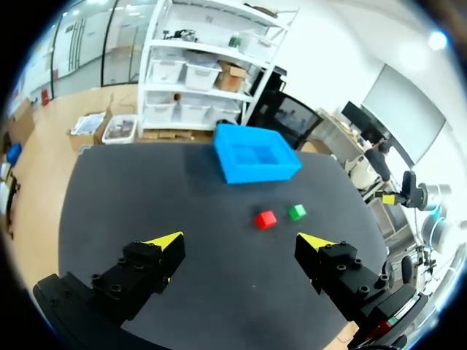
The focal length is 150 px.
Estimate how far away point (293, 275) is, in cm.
27.8
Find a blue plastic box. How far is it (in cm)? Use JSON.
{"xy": [255, 154], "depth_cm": 50.4}
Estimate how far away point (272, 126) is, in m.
1.292
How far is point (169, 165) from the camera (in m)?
0.345
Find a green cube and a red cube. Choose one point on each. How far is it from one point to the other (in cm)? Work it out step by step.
Green cube: pixel (297, 211), depth ≈ 37.1 cm
Red cube: pixel (265, 220), depth ≈ 31.8 cm
Offset in the image plane ≈ 9.3 cm
Depth offset = 37.1 − 31.8 = 5.3 cm
Straight-line distance = √(offset in the image plane² + depth offset²) = √(9.3² + 5.3²) = 10.7 cm
